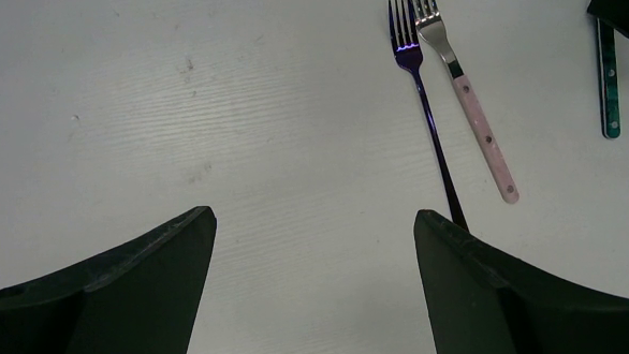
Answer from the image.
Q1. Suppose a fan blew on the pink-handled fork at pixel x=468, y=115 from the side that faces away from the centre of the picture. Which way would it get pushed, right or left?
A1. Left

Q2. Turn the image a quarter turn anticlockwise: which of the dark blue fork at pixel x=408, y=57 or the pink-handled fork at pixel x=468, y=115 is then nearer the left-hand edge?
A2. The dark blue fork

